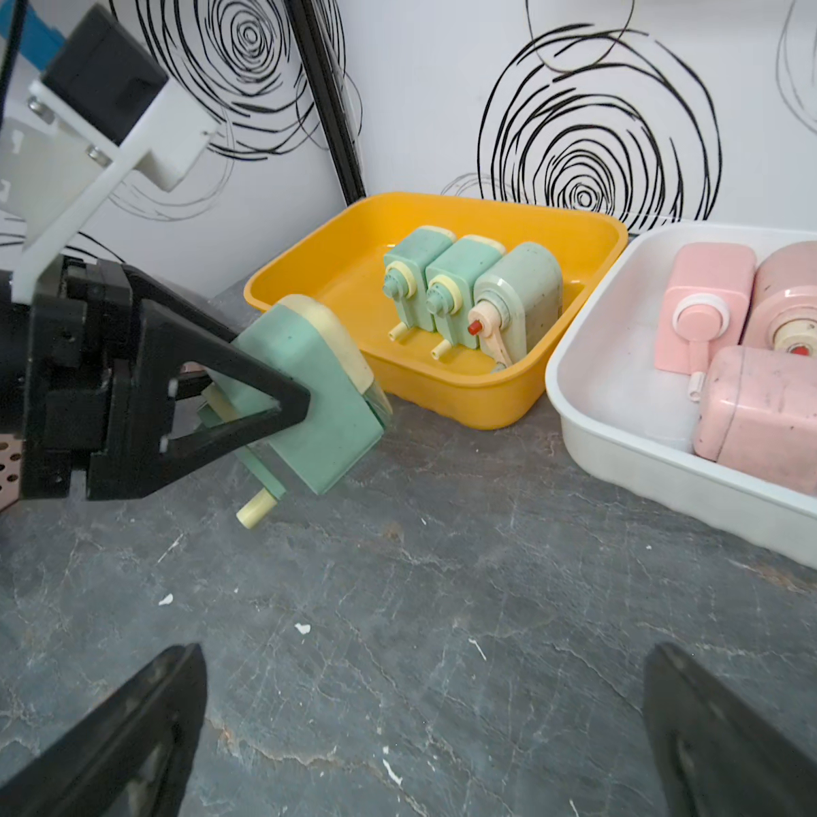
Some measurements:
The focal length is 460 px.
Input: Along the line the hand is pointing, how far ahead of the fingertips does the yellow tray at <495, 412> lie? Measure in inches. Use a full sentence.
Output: The remaining forward travel before the fingers are even with the yellow tray at <495, 412> is 10.0 inches.
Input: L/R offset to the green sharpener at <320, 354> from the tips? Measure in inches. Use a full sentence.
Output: The horizontal offset in the image from the tool tip to the green sharpener at <320, 354> is 2.0 inches to the left.
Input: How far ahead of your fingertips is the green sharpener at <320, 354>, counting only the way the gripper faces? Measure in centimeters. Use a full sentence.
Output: To be level with the green sharpener at <320, 354>, the gripper must still advance 14.5 centimeters.
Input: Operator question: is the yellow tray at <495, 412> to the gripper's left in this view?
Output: No
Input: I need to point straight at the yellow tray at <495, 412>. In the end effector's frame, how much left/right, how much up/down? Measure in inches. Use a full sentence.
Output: To line the gripper up with the yellow tray at <495, 412> in its own frame, it should move 2.1 inches to the right and 2.9 inches down.
